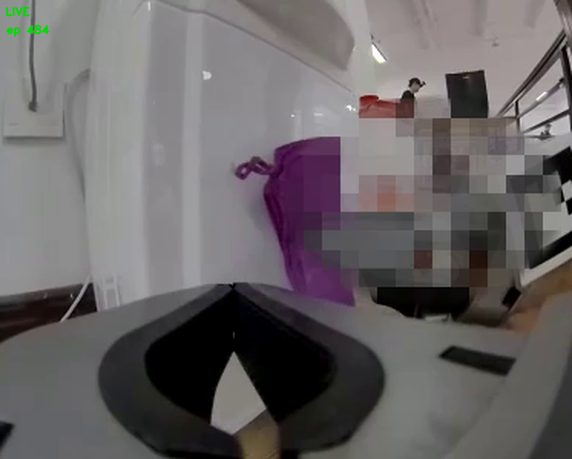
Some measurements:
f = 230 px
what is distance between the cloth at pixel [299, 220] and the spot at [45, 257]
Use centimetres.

37.3 cm.

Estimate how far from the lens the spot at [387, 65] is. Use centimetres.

515.8 cm.

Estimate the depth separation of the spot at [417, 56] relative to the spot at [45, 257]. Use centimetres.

444.3 cm.

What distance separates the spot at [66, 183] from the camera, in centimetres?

24.1 cm.

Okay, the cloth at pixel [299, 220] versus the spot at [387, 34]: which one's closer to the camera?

The cloth at pixel [299, 220].

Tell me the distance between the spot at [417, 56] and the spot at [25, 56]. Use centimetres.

720.5 cm.

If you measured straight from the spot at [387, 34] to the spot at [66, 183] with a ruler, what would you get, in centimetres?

628.0 cm.

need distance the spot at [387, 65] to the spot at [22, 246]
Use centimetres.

729.8 cm.

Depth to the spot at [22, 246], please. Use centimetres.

20.9 cm.

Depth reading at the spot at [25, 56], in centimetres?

12.8 cm.

